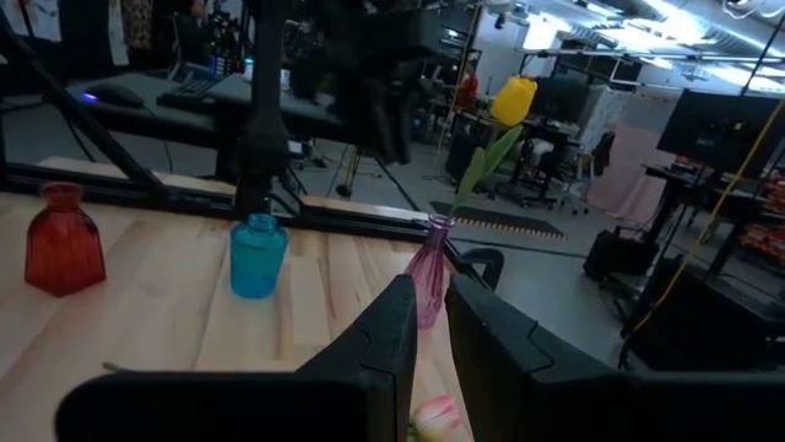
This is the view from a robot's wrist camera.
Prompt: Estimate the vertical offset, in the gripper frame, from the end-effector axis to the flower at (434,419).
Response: Down: 26 cm.

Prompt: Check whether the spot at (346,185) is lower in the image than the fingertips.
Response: No.

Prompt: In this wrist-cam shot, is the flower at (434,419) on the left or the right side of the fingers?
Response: Right.

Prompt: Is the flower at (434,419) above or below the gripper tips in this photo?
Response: Below.

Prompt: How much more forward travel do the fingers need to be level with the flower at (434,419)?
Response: 20 cm.

